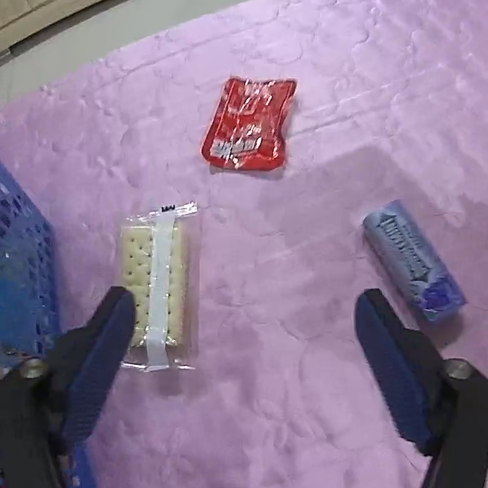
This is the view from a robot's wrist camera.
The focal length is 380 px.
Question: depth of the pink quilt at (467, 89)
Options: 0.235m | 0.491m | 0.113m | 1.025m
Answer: 0.235m

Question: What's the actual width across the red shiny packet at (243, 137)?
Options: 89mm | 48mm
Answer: 48mm

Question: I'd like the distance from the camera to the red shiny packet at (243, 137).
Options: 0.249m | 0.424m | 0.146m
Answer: 0.249m

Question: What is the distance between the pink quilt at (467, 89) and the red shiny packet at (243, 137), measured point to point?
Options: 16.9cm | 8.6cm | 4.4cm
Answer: 16.9cm

